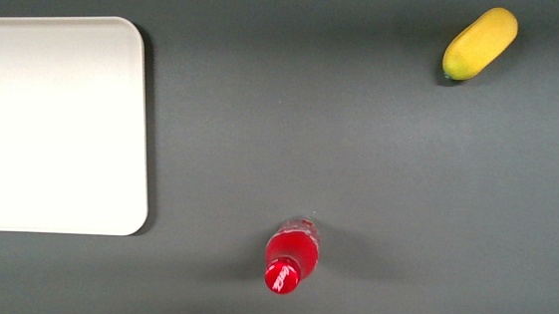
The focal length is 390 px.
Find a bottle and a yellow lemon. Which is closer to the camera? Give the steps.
Bottle: pixel (293, 245), depth: about 34.3 cm
Yellow lemon: pixel (486, 38), depth: about 39.1 cm
Compare the depths: 34.3 < 39.1
Closer: bottle
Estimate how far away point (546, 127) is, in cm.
44.3
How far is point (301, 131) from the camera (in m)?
0.465
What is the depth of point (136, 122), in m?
0.477
